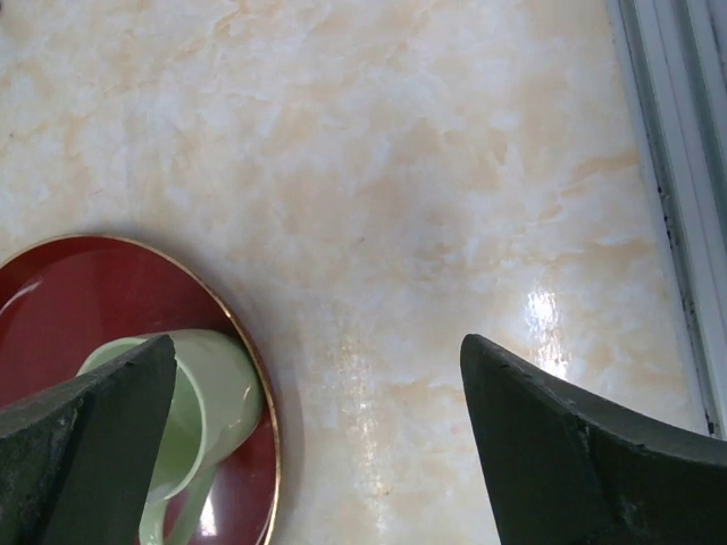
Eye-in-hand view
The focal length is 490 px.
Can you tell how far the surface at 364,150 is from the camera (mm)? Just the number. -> 322
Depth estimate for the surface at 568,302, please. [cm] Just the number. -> 29
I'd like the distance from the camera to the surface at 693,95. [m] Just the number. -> 0.28
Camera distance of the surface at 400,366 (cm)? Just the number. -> 31
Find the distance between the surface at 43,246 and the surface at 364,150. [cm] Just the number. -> 25
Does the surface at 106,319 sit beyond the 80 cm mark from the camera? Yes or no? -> no
